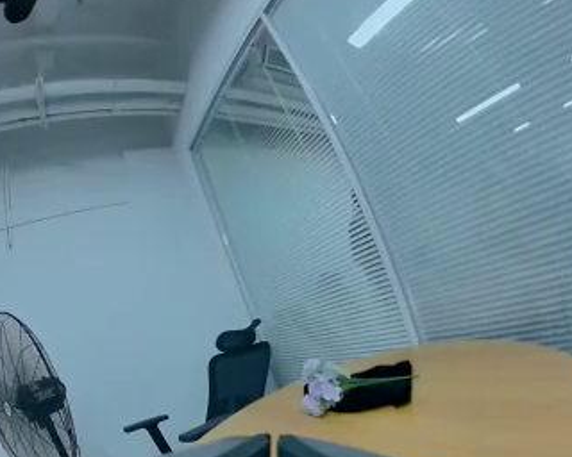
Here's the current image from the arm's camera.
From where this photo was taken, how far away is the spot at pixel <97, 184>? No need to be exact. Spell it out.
One hundred eighty centimetres
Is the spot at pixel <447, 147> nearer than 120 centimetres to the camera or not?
Yes
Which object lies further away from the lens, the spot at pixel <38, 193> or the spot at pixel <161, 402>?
The spot at pixel <38, 193>
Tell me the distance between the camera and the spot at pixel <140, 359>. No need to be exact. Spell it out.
One hundred forty centimetres
